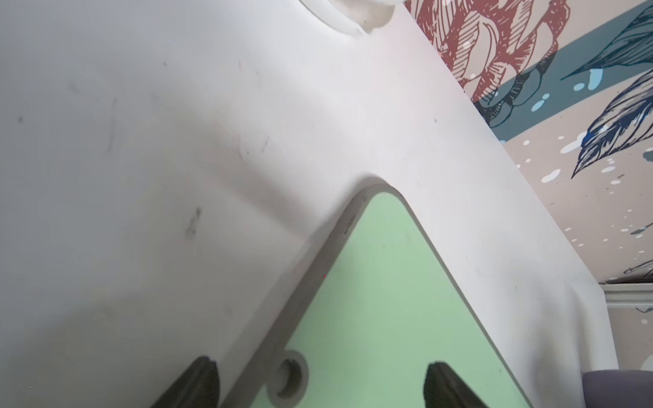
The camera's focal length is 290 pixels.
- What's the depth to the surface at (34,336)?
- Close to 7.0 cm.
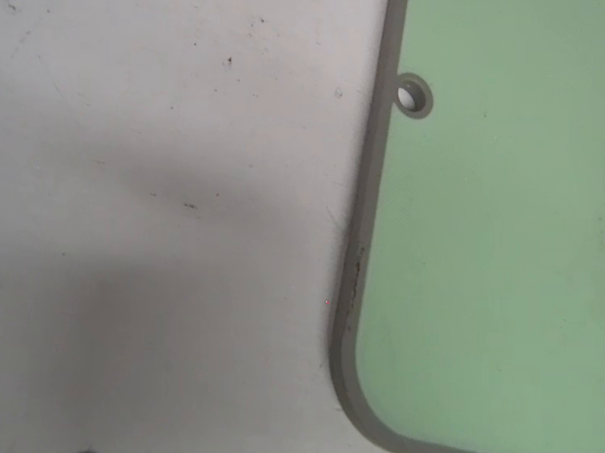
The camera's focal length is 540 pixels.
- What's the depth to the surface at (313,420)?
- Close to 17.1 cm.
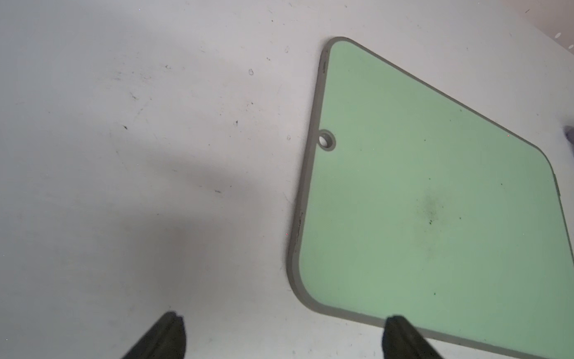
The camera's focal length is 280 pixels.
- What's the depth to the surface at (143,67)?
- Close to 18.7 cm.
